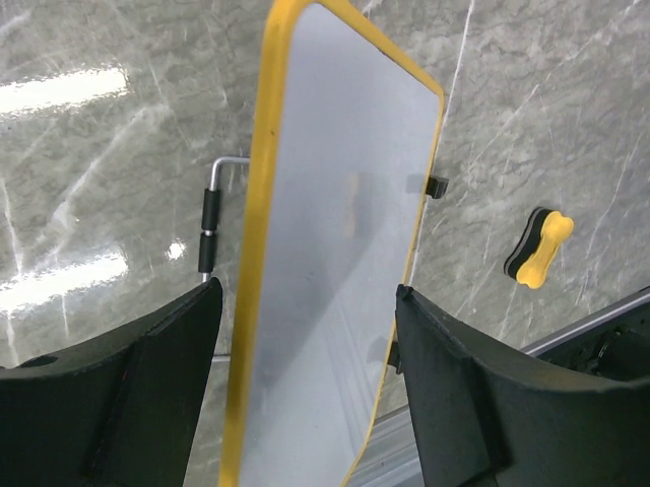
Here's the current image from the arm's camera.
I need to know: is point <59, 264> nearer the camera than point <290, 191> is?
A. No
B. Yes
A
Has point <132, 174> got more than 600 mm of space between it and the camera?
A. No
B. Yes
A
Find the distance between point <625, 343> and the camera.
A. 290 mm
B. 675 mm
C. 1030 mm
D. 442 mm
D
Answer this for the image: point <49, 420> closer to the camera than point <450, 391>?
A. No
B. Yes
B
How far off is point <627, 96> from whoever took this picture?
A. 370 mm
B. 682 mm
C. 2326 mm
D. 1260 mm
A
